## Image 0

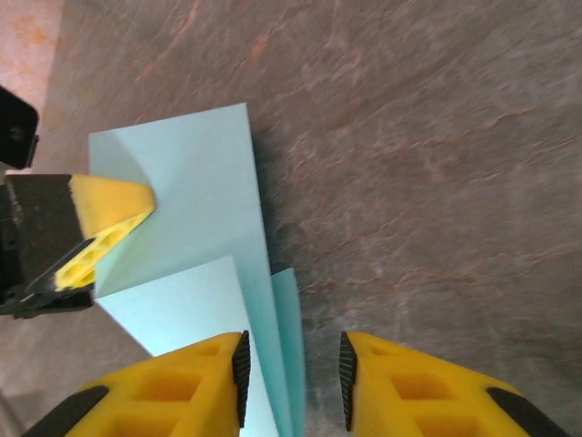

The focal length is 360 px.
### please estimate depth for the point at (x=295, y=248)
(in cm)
Approximately 18.6cm.

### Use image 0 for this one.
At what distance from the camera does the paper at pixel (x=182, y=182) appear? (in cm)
Approximately 19.2cm.

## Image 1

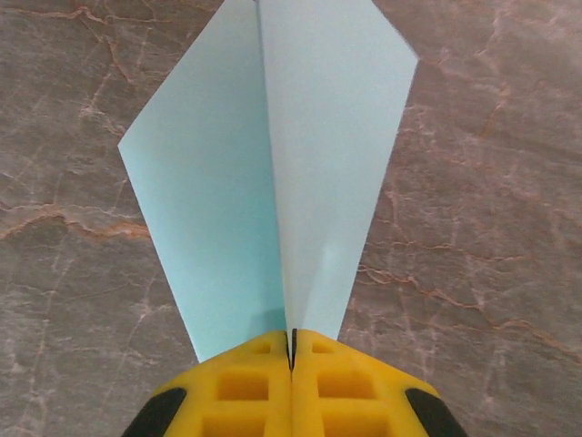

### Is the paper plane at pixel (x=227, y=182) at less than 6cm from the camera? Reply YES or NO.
NO.

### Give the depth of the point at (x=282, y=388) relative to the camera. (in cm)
Approximately 6.4cm.

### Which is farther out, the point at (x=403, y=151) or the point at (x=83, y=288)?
The point at (x=403, y=151).

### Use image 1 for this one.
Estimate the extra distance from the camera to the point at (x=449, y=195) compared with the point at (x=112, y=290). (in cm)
Approximately 3.2cm.

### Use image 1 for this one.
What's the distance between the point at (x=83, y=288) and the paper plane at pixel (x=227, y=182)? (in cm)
Approximately 5.7cm.

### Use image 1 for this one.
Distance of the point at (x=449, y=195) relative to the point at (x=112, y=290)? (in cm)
Approximately 12.6cm.

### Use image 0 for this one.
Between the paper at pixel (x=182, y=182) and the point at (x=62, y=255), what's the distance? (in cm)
Approximately 6.6cm.

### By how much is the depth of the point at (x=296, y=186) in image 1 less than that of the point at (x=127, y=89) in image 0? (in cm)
23.7cm.

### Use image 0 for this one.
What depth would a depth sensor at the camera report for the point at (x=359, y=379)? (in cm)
Approximately 7.1cm.

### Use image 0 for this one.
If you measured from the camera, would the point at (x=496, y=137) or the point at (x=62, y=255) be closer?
The point at (x=496, y=137).

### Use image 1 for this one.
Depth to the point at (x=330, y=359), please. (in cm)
Approximately 7.5cm.

